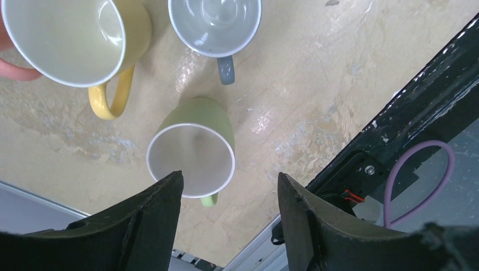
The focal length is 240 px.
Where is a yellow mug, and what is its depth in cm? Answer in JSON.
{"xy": [68, 34], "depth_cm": 20.7}
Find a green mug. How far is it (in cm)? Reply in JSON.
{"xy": [192, 158], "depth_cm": 27.3}
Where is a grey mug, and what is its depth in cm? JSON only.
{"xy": [215, 23], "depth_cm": 26.0}
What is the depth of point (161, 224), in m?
0.11
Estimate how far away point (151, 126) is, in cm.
31.5
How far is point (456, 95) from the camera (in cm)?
30.4
